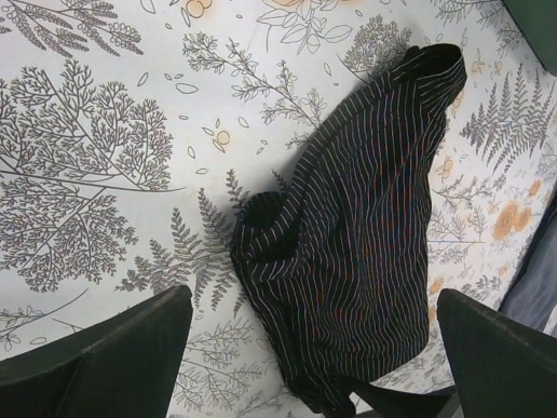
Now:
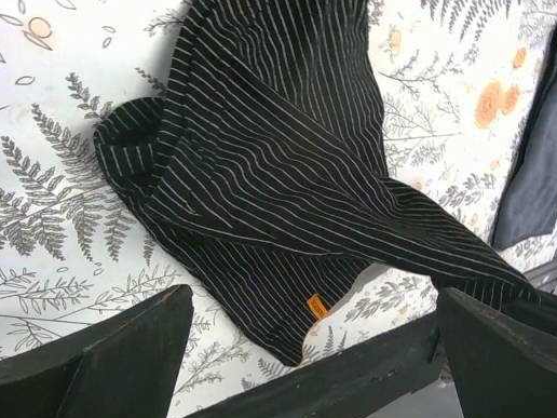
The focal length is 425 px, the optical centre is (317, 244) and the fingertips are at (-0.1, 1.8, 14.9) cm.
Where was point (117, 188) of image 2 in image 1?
[235, 254]
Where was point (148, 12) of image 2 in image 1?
[291, 133]
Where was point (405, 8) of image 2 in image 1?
[459, 144]
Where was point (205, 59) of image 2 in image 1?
[322, 171]
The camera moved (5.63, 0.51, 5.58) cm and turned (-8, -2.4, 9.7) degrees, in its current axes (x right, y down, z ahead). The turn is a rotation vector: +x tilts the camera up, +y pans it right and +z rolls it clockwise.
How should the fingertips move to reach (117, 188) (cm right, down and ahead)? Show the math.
Match in image 1: (235, 254)
Lens distortion: small
Corrected for the turn = (235, 254) rotated by (8, 2.4, -9.7) degrees = (251, 207)
Parallax in x = 251 - 117 = 134 px
Pixels from centre = 251 - 317 = -66 px
Depth = (focal length × move right - pixels from centre × move ahead) / parallax = (425 × 5.63 - (-66) × 5.58) / 134 = (2392.75 - (-368.28)) / 134 = 2761.03 / 134 = 20.6 cm
Right of the camera = (x - centre x) × depth / focal length = (117 - 317) × 20.6 / 425 = -9.7 cm
Down from the camera = (y - centre y) × depth / focal length = (188 - 244) × 20.6 / 425 = -2.7 cm
Offset = (right, down, depth) - fingertips = (-9.7, -2.7, 20.6) - (-0.1, 1.8, 14.9) = (-9.6, -4.5, 5.7) cm
Between the fingers? no
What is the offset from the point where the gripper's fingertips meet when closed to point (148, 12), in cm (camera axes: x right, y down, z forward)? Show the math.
Match in image 1: (291, 133)
Lens distortion: small
Corrected for the turn = (291, 133) rotated by (8, 2.4, -9.7) degrees = (284, 72)
Parallax in x = 284 - 148 = 136 px
Pixels from centre = 284 - 317 = -33 px
Depth = (focal length × move right - pixels from centre × move ahead) / parallax = (425 × 5.63 - (-33) × 5.58) / 136 = (2392.75 - (-184.14)) / 136 = 2576.89 / 136 = 18.9 cm
Right of the camera ≈ -7.6 cm
Down from the camera ≈ -10.5 cm
Offset = (right, down, depth) - fingertips = (-7.6, -10.5, 18.9) - (-0.1, 1.8, 14.9) = (-7.5, -12.3, 4.0) cm
Between the fingers? no
